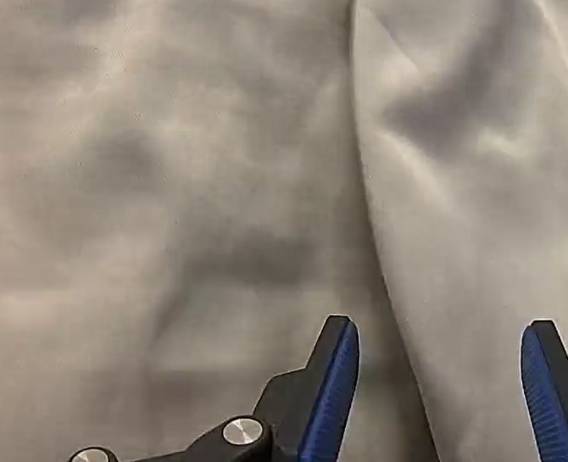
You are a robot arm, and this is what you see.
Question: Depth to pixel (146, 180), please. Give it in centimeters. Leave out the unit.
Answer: 13

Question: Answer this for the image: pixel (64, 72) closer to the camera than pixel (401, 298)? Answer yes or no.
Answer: yes

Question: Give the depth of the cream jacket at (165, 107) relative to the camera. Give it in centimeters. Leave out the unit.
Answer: 14

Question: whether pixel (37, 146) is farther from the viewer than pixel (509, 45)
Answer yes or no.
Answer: no

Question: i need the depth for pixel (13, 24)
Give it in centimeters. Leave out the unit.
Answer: 12

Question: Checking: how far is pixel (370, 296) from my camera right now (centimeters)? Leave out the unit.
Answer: 16

